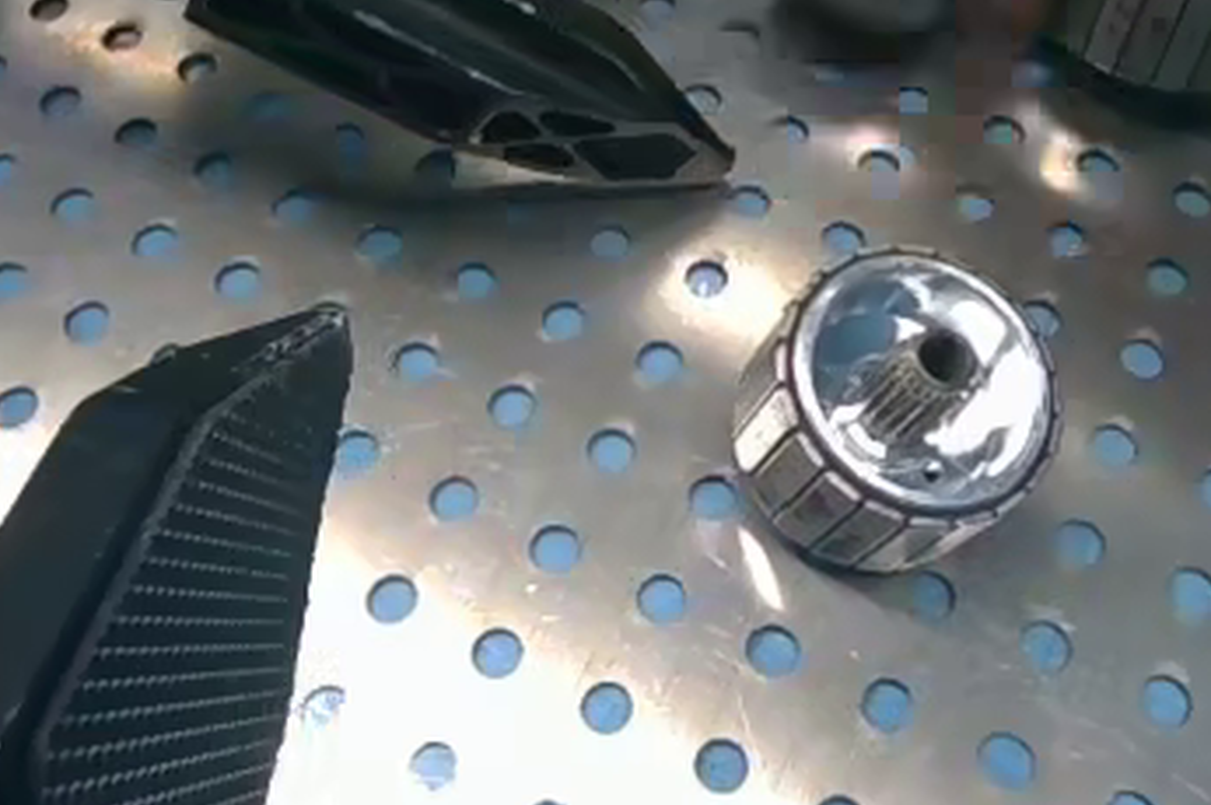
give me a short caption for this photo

a shiny ribbed part on a perforated metal surface beside an open gripper.

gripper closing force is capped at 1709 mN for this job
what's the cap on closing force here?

1709 mN

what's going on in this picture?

a black two-fingered gripper is open above a metal sheet full of round holes, with a shiny, hollow, ribbed round part sitting on it to the right.

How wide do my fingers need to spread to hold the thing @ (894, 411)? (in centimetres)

I'd estimate 4.0cm.

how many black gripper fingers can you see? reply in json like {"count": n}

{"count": 2}

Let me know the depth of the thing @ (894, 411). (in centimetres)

It's about 16.1cm away.

